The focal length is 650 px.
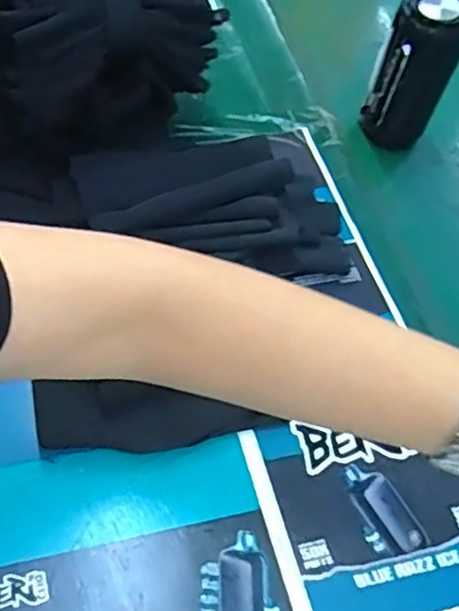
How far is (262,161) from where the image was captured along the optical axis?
530 mm

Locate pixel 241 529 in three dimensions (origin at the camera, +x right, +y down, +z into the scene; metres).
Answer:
(0.006, 0.144, 0.434)

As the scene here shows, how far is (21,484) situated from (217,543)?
5.24 inches

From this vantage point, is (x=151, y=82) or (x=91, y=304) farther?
(x=151, y=82)

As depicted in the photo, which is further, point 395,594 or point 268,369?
point 395,594

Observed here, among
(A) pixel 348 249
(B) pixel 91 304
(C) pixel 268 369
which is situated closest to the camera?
(B) pixel 91 304

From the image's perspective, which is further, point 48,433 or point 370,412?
point 48,433

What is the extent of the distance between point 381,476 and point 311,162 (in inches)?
10.92

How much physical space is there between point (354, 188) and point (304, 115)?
0.087 m

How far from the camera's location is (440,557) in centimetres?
44.8

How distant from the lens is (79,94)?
1.579ft

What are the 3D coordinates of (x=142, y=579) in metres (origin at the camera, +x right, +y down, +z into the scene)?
(-0.055, 0.169, 0.408)

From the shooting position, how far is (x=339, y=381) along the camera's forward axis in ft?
1.122

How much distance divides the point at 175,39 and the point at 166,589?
1.295ft

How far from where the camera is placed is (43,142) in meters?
0.500

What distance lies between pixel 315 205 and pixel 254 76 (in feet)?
0.637

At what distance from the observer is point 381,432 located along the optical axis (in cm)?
35.4

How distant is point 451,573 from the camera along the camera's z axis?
44.4 centimetres

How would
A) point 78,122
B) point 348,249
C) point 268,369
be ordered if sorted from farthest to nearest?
1. point 348,249
2. point 78,122
3. point 268,369

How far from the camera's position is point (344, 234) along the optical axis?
1.860 feet

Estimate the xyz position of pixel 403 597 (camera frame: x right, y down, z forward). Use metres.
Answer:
(0.106, 0.181, 0.432)

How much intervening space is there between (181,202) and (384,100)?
0.741 feet

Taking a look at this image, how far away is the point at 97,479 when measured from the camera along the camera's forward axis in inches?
16.98
